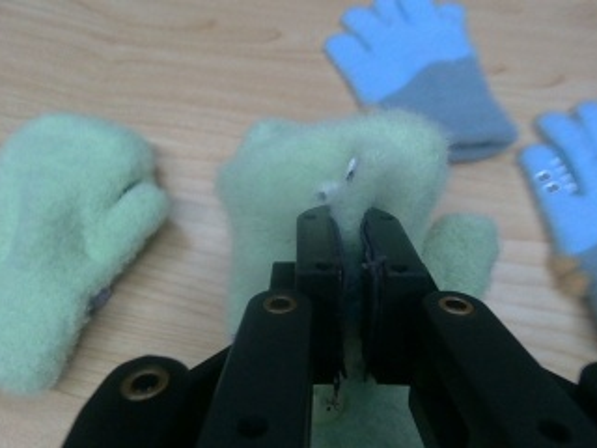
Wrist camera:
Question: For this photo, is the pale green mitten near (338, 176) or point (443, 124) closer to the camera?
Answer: pale green mitten near (338, 176)

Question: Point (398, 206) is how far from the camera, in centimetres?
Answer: 12

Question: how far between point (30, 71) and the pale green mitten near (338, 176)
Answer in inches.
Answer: 8

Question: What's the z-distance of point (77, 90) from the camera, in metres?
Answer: 0.22

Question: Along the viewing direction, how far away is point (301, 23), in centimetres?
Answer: 25

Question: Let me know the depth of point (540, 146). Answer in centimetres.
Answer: 20

